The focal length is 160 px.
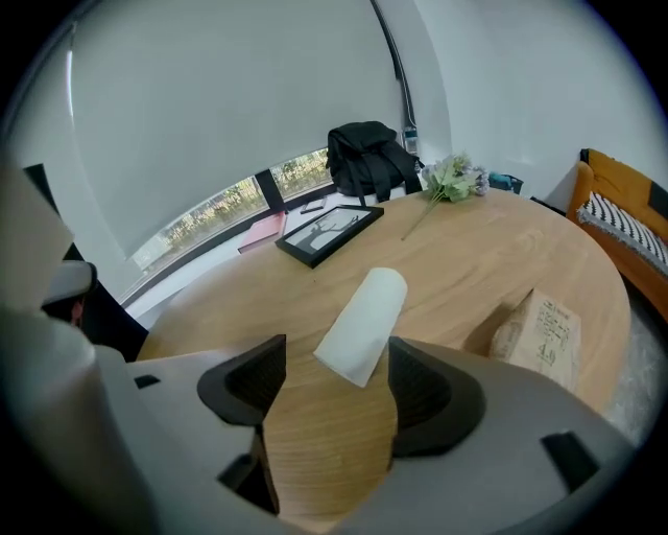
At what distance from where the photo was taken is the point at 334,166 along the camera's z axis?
2.020 feet

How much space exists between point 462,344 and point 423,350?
82 mm

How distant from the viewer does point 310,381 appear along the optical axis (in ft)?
0.385

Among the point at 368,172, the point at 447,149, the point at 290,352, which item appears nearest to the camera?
the point at 290,352

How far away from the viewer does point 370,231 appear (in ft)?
0.912

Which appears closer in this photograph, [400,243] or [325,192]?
[400,243]

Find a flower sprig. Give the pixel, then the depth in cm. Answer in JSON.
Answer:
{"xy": [450, 181], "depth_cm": 25.3}

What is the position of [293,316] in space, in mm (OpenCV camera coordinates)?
(-50, 60, 179)

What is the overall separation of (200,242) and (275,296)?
2.639ft

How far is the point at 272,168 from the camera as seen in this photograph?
627 millimetres

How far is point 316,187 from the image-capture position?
787 mm

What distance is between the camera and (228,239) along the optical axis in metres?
0.714

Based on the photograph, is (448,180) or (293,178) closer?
(448,180)

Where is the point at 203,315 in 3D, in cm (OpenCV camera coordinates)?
(-23.7, 8.8, 22.5)

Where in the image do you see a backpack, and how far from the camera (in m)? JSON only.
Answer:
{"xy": [367, 156], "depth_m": 0.565}

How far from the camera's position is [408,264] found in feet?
0.624

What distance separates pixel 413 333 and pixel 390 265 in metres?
0.095

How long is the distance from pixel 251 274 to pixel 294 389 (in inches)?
8.99

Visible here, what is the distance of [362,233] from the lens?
280 millimetres

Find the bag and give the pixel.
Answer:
[539, 336]
